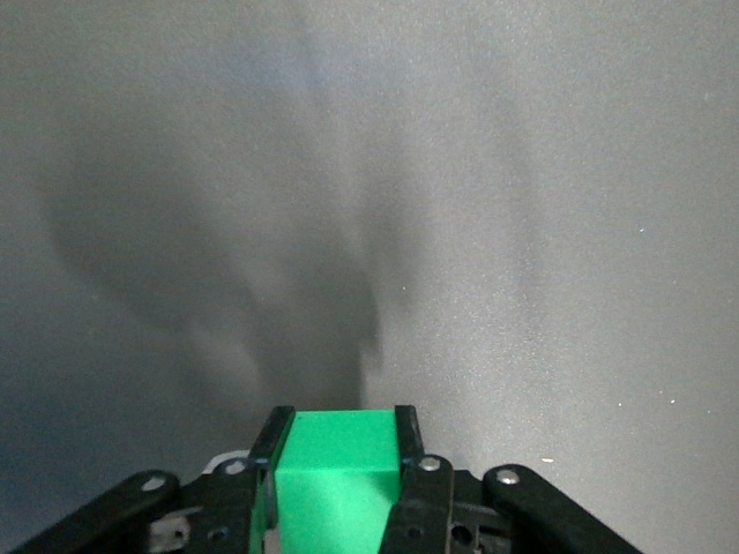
Judging by depth only, is the surface at (721, 534) nearer to the viewer than the bright green plastic cube? True or false?
=> false
